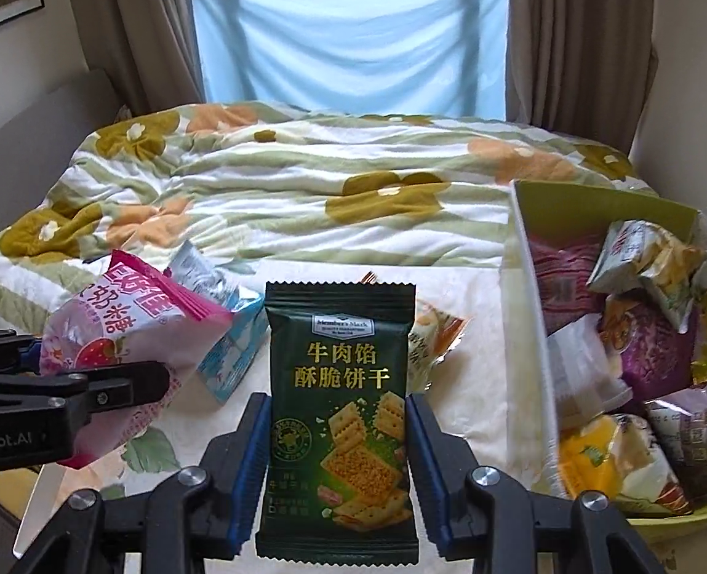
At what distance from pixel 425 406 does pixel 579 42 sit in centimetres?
148.0

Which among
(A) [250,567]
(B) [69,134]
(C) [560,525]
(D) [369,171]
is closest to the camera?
(C) [560,525]

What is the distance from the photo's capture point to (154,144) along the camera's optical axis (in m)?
1.046

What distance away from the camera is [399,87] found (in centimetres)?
137.3

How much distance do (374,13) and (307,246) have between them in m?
1.075

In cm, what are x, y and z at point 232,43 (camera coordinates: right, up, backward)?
(-48.9, 103.5, -129.1)

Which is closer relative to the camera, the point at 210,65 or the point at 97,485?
the point at 97,485

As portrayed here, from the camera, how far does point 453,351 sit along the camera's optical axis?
352 millimetres

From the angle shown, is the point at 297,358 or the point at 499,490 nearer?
the point at 499,490

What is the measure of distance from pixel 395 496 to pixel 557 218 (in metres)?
0.337

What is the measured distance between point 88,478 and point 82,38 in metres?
1.722

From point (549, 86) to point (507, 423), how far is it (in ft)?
4.331

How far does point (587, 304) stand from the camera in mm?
305

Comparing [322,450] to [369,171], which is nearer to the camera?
[322,450]

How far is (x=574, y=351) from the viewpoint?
262mm

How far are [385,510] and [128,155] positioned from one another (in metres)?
1.261

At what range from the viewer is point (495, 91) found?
1.326 metres

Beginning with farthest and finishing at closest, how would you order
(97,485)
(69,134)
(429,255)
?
(69,134) > (429,255) > (97,485)

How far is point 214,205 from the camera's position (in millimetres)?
916

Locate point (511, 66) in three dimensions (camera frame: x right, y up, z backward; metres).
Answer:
(0.574, 0.803, -1.116)

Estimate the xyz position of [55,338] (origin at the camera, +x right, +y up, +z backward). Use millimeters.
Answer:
(-122, -19, -118)

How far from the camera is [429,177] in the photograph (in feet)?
2.905

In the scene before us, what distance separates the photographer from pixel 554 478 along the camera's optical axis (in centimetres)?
14.8
